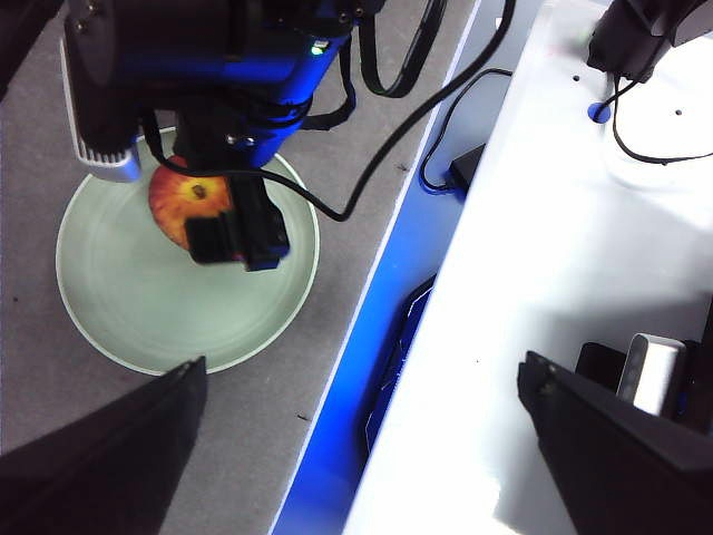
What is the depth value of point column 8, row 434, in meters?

about 0.387 m

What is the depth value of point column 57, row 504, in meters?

about 0.076 m

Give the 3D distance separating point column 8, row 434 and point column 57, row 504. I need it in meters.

about 0.396 m

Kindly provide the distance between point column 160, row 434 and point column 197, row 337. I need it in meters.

about 0.306 m

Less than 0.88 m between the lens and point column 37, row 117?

yep

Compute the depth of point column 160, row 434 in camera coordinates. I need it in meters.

about 0.105 m

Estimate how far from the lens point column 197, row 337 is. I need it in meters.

about 0.397 m

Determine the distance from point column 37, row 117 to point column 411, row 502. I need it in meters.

about 0.447 m

